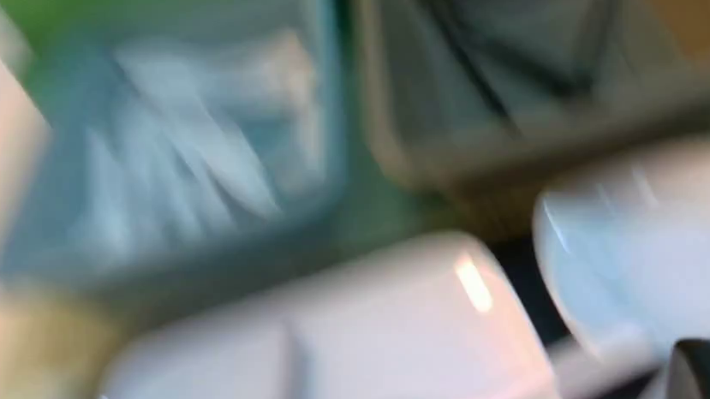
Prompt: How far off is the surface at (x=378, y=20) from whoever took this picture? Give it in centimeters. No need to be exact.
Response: Roughly 51 centimeters

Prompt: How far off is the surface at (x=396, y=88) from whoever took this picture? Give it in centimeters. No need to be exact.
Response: Roughly 46 centimeters

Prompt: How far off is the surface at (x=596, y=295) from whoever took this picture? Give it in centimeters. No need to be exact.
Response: Roughly 36 centimeters

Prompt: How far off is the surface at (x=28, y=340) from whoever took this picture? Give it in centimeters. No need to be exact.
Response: Roughly 55 centimeters

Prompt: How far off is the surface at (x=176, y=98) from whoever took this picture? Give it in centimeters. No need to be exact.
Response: Roughly 65 centimeters

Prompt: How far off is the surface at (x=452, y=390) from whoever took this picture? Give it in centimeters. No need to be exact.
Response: Roughly 38 centimeters

